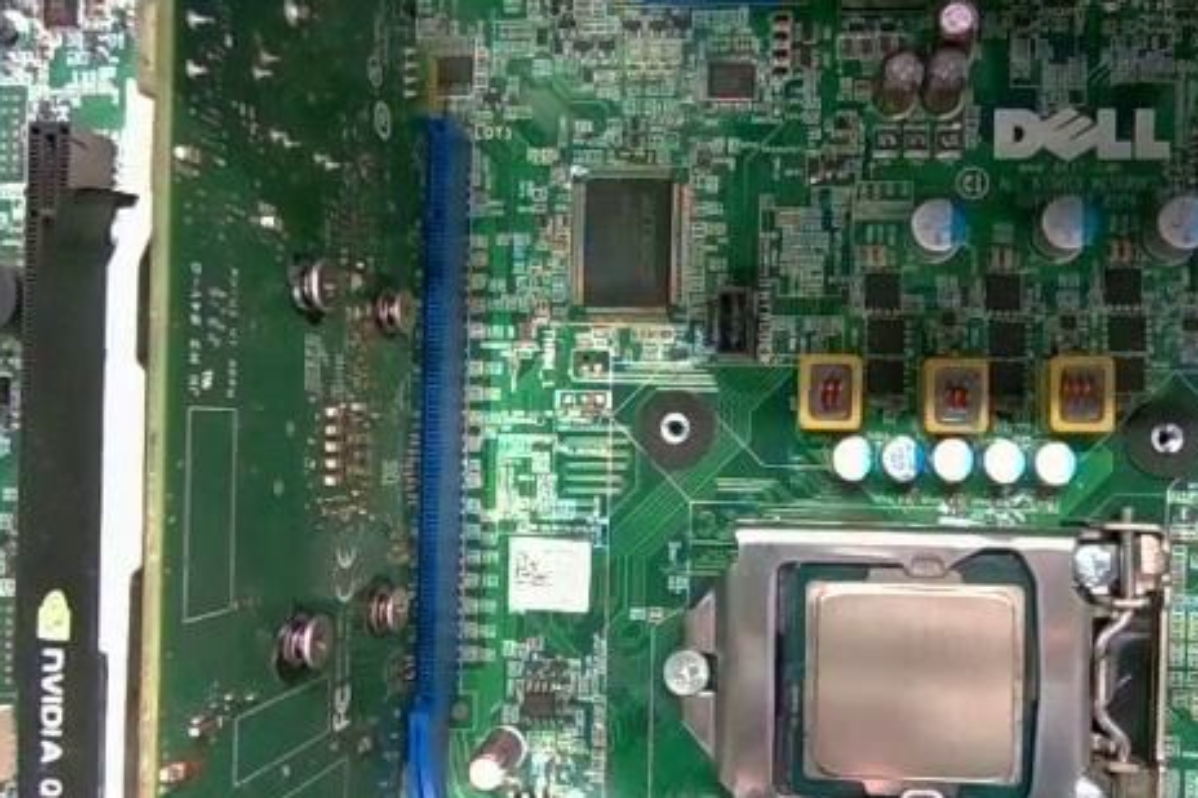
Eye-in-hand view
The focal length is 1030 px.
For the metal-framed socket and the graphics card, which is farther from the camera? Answer: metal-framed socket
Tell me the distance from the camera to the cpu. Give it in cm. No need to be exact. Just the number. Answer: 15
the cpu how wide
Give it in cm. No need to be exact. Just the number. Answer: 3
